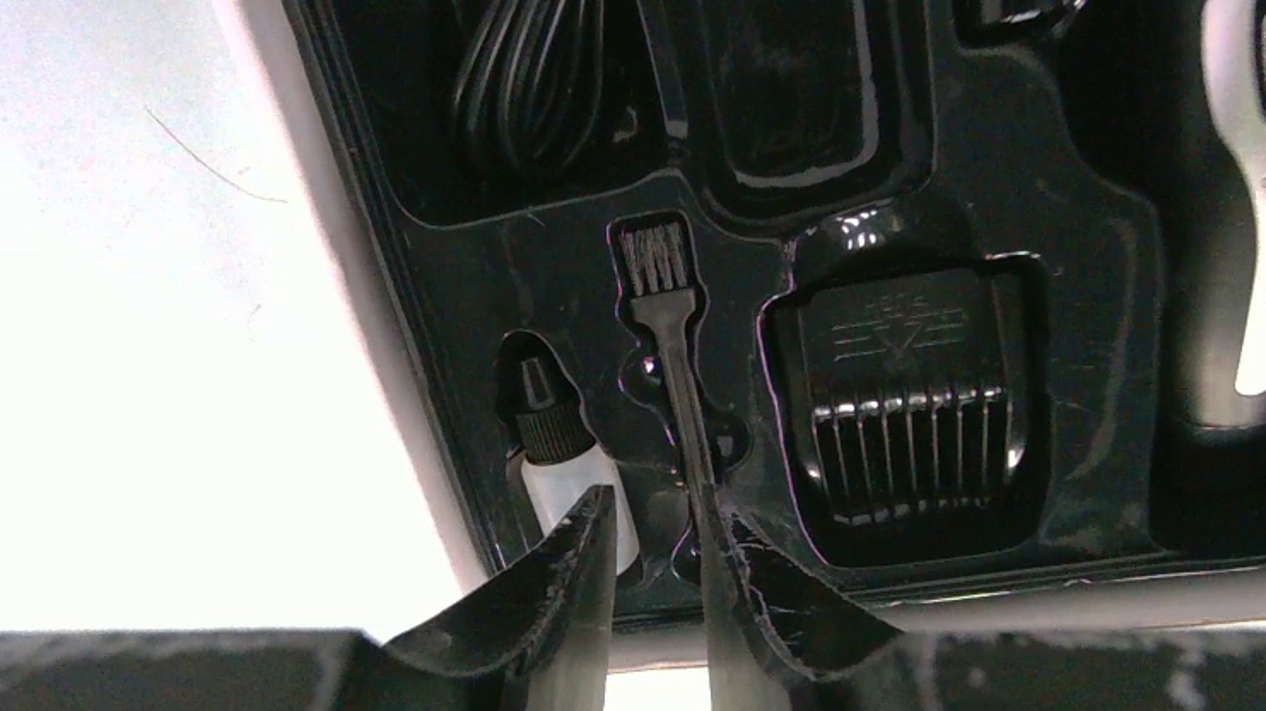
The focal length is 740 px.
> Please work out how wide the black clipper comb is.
4.6 cm
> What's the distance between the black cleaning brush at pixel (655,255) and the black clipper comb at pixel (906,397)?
5.9 cm
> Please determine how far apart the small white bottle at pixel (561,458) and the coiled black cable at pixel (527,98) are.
7.5 cm
